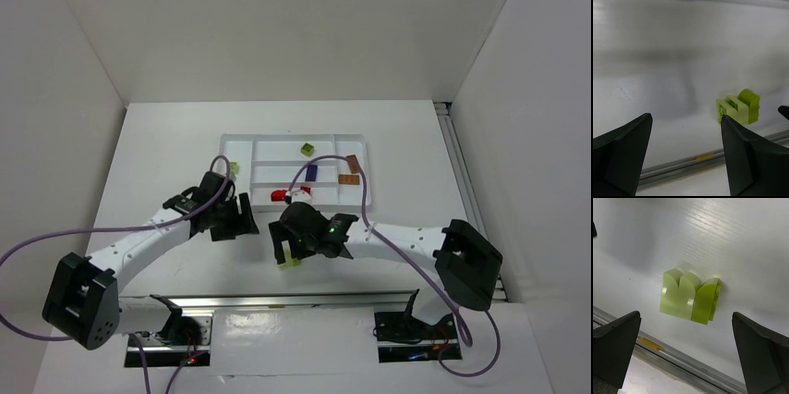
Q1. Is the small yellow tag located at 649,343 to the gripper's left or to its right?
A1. Left

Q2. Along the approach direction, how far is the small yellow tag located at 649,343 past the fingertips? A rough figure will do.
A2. 2 centimeters

